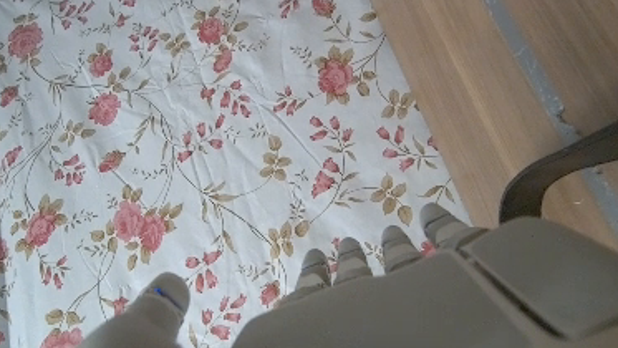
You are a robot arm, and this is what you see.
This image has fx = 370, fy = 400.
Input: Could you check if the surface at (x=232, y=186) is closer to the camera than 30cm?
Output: no
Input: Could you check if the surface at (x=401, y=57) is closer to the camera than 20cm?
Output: no
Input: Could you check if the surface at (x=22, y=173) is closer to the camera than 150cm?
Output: yes
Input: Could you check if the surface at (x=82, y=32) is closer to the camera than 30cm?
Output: no
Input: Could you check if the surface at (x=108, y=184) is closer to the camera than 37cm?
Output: no
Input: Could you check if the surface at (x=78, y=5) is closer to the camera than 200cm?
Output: yes
